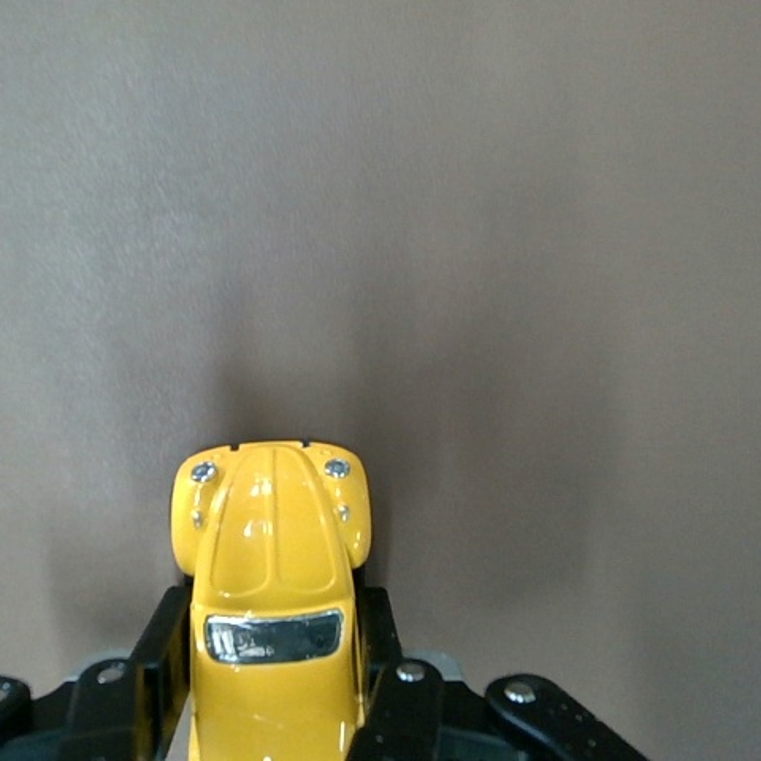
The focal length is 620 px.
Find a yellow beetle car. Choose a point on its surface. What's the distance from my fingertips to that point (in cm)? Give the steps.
Where the fingertips would meet: at (275, 619), depth ≈ 16.4 cm
Yellow beetle car: at (271, 530), depth ≈ 13.6 cm
Ahead = object depth - fingertip depth = 13.6 - 16.4 = -2.8 cm
Right of the fingertips ≈ 0.1 cm
Down from the fingertips ≈ -3.1 cm
Distance = √(ahead² + right² + down²) = √((-2.8)² + 0.1² + (-3.1)²) = 4.2 cm
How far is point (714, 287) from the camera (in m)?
0.164
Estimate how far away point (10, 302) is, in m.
0.151
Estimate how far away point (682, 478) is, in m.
0.168
